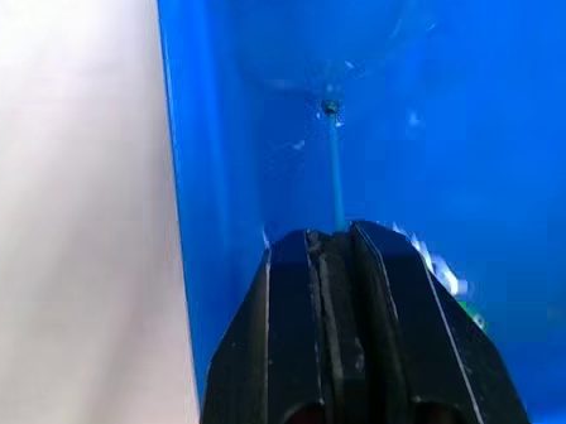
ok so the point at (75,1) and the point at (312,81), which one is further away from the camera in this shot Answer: the point at (75,1)
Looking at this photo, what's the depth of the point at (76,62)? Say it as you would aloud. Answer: seven inches
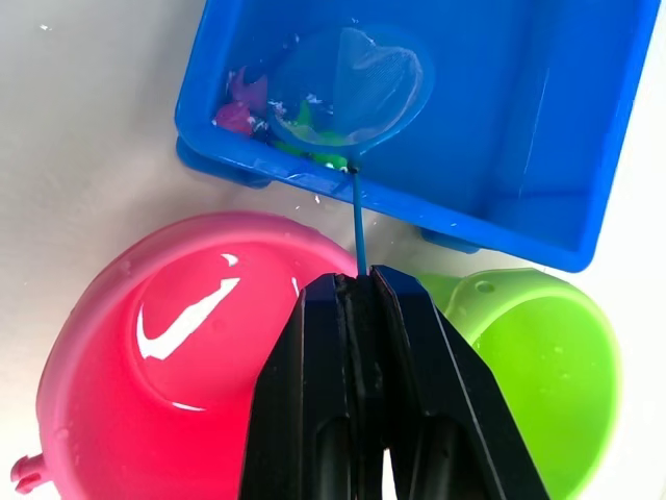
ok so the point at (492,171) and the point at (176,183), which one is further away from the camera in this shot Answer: the point at (492,171)
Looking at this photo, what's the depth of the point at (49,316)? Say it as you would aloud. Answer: seven inches
